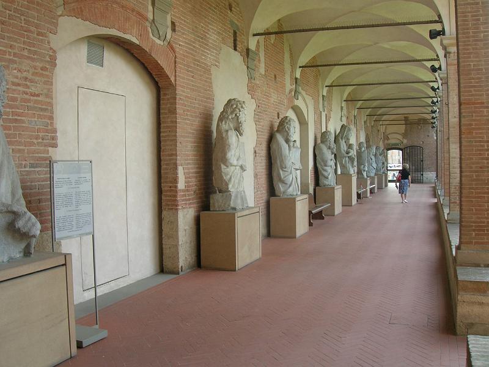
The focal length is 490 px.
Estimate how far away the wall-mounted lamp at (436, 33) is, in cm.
947.7
